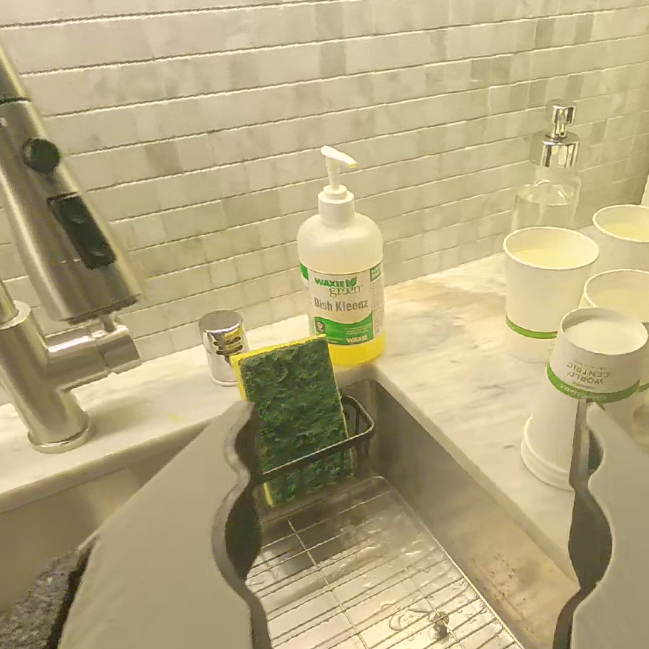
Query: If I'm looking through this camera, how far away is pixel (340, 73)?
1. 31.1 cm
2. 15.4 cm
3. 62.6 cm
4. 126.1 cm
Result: 3.
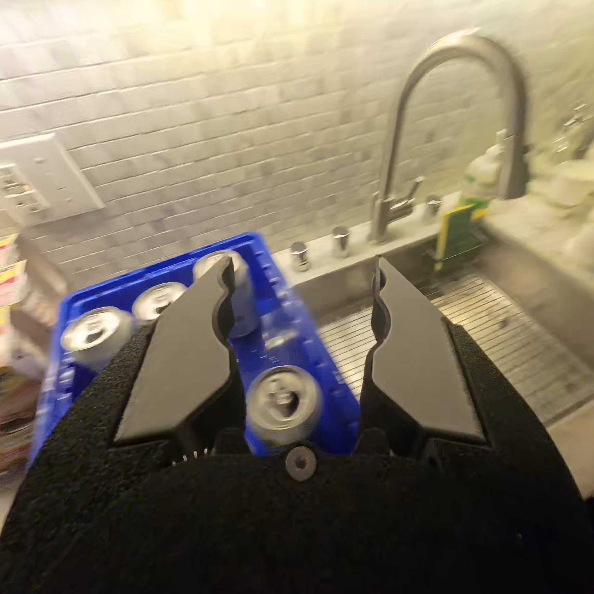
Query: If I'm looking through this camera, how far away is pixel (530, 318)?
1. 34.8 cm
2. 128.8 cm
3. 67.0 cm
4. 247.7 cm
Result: 3.
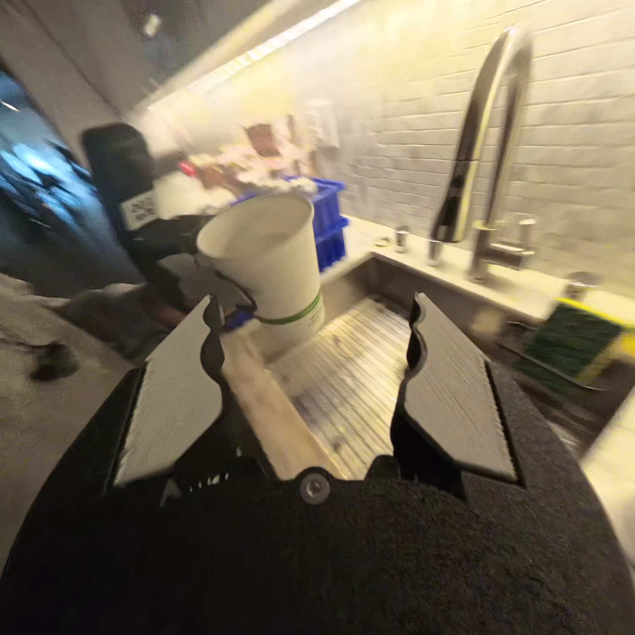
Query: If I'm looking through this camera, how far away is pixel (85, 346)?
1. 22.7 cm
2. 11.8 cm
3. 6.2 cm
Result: 1.
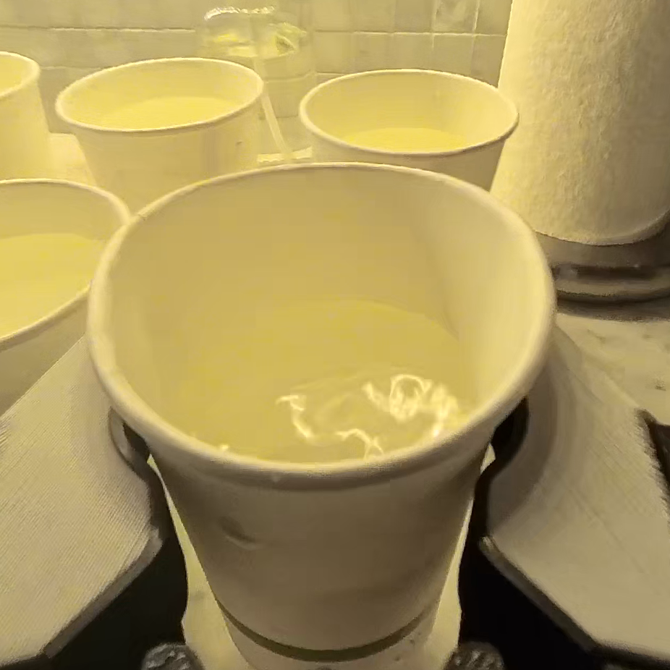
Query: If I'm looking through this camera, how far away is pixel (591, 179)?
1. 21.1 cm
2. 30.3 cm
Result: 2.
